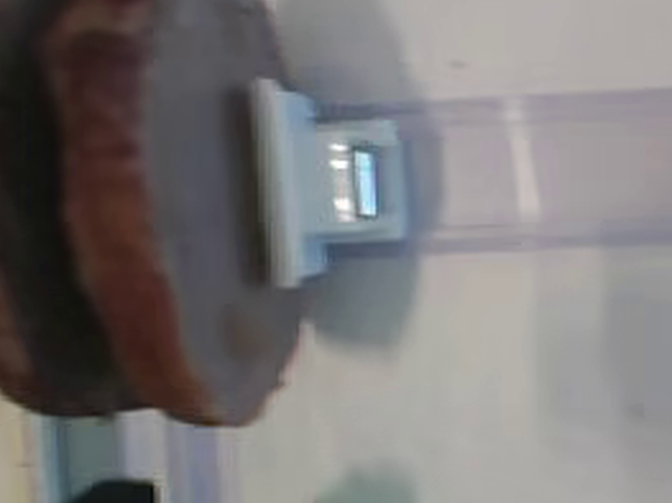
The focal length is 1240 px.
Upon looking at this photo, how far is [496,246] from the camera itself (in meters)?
0.274

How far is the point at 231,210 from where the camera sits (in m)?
0.226

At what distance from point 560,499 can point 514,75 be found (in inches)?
3.73

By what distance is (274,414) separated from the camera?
0.289m

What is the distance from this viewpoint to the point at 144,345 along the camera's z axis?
0.203m

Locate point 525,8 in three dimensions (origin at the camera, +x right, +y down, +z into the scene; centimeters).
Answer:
(4.1, -5.3, 27.1)

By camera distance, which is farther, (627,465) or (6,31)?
(627,465)

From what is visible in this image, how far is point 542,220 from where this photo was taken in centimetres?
27.2

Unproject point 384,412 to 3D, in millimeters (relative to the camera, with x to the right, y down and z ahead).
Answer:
(11, 37, 282)

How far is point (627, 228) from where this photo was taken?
267 mm

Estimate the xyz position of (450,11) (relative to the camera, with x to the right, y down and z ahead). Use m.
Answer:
(0.025, -0.053, 0.274)

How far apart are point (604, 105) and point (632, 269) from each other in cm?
3.6

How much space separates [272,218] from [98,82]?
0.053 metres

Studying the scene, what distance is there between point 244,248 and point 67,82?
0.163 feet

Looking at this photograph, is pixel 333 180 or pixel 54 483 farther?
pixel 54 483

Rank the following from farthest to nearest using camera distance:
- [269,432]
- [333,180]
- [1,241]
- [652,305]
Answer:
[269,432] > [652,305] > [333,180] > [1,241]

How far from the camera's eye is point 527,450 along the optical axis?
0.275 meters

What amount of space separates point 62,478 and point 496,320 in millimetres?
109

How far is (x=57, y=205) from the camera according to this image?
0.214 metres

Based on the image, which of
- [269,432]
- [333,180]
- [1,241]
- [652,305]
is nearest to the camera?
[1,241]

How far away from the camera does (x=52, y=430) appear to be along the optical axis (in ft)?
0.985

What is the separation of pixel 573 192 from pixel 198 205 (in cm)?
9.4

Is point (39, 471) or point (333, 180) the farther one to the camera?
point (39, 471)
